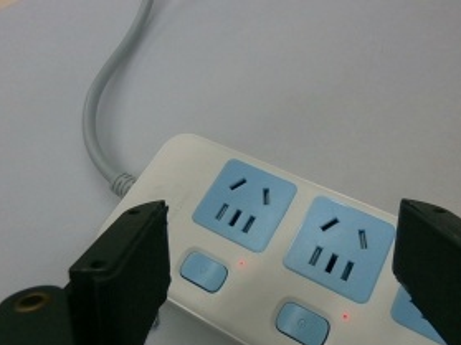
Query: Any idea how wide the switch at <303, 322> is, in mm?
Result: 11 millimetres
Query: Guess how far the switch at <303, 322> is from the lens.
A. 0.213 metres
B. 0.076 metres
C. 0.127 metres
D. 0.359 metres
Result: C
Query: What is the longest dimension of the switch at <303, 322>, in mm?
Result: 18 millimetres
